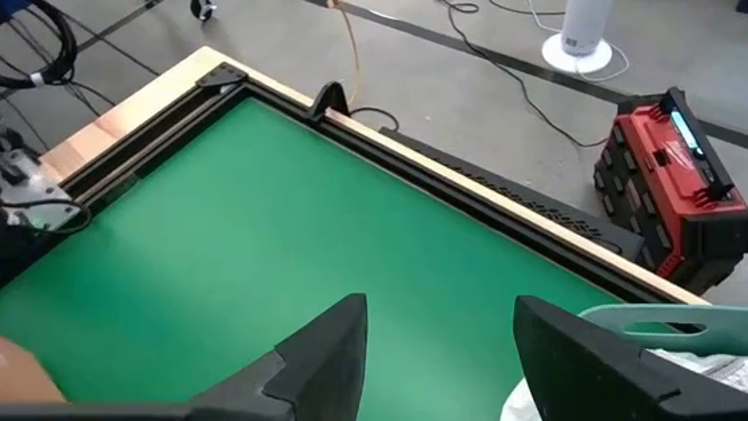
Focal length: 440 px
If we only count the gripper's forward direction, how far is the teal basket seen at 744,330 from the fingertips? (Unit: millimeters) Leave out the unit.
171
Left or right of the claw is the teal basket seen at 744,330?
right
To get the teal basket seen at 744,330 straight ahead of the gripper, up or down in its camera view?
down
